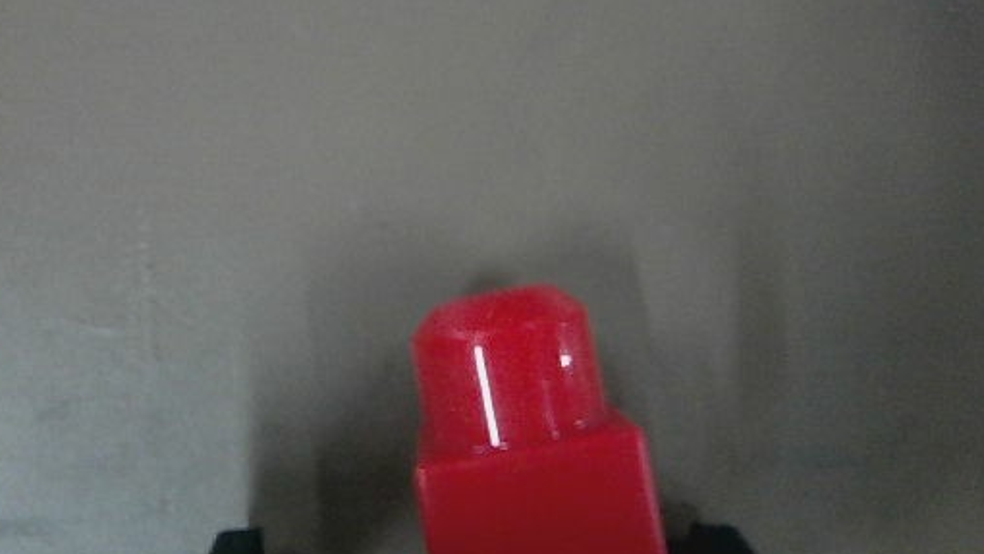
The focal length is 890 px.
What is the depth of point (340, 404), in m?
0.150
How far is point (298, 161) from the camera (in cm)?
14.9
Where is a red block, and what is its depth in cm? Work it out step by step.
Position in the image: (548, 553)
Edges: (424, 526), (654, 486)
Apparent size = √((654 - 424)² + (526 - 486)²) = 233 px
Physical size ≈ 3.2 cm
Distance from the camera = focal length × physical size / apparent size = 890 × 3.2 / 233 = 12.2 cm
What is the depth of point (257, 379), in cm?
15.0
